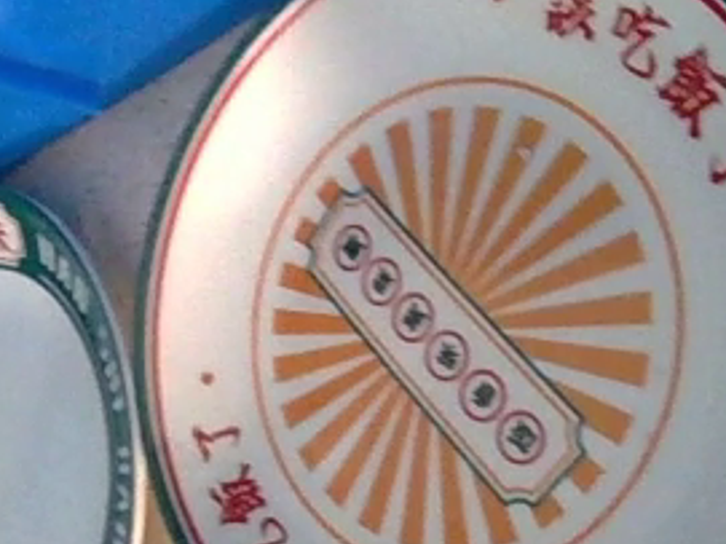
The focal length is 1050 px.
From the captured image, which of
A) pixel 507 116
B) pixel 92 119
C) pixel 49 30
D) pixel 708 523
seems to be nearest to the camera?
pixel 708 523

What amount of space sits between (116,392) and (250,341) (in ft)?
0.160

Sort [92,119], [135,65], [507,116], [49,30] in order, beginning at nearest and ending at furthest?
[507,116], [49,30], [135,65], [92,119]

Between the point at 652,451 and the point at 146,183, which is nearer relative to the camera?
the point at 652,451

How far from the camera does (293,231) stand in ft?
0.875

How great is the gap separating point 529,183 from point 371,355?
5.5cm

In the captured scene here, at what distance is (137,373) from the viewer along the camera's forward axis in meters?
0.278

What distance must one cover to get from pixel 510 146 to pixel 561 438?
63 millimetres

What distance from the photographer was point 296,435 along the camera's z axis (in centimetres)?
25.9

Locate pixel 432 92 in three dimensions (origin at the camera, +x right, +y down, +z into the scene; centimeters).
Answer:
(1.6, -4.0, 24.4)

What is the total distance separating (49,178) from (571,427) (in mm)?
204

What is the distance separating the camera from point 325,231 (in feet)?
0.855

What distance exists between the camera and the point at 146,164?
31.3 centimetres

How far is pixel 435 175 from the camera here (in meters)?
0.242

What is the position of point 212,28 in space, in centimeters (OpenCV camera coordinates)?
(-4.1, -6.5, 28.8)

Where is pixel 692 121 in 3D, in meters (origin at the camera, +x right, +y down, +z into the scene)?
(0.062, -0.028, 0.202)

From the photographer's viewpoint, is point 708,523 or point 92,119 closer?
point 708,523

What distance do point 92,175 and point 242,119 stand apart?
80mm

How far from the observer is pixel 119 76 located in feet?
0.992

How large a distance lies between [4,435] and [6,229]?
0.068 metres

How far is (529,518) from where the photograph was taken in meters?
0.217

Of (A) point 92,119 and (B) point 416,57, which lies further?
(A) point 92,119

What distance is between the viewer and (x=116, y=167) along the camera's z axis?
1.055 ft
